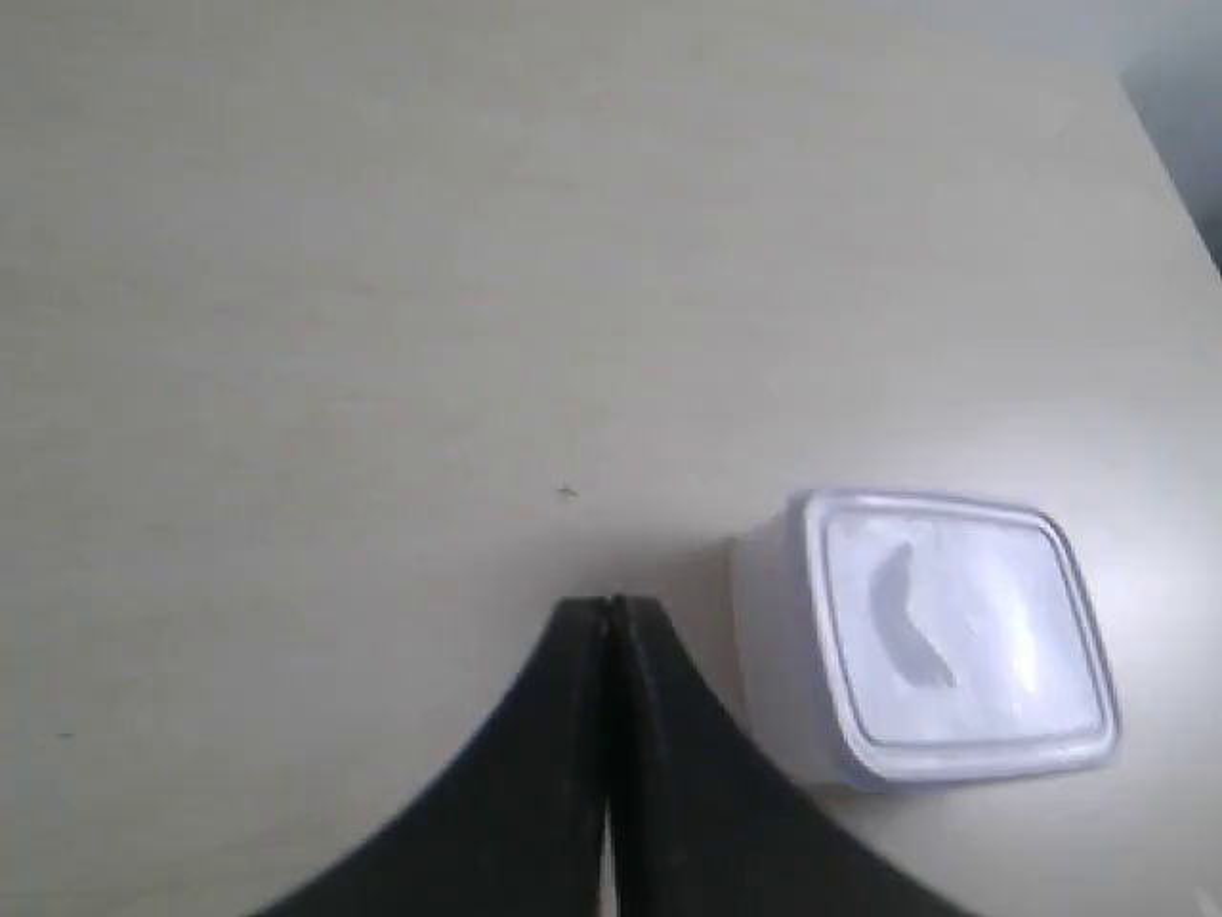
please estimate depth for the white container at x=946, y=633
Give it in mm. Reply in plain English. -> The range from the camera to the white container at x=946, y=633 is 414 millimeters.
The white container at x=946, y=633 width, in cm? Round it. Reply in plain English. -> The true width of the white container at x=946, y=633 is 12 centimeters.
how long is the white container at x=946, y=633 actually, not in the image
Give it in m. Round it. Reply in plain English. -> The estimated length of the white container at x=946, y=633 is 0.18 meters.
